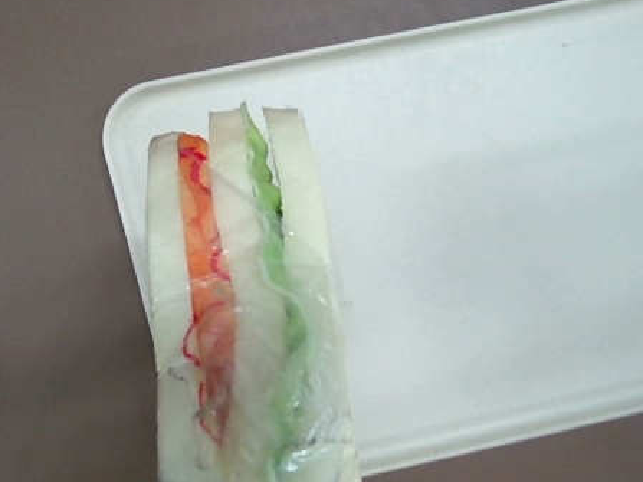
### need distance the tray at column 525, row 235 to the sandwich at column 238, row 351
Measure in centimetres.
28.0cm

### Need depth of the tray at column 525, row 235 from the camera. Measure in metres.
0.359m

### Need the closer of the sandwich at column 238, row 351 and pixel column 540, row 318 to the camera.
The sandwich at column 238, row 351

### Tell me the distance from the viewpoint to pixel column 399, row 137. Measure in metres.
0.347m

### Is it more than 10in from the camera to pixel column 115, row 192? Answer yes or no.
Yes

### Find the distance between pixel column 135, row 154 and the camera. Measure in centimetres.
33.2cm

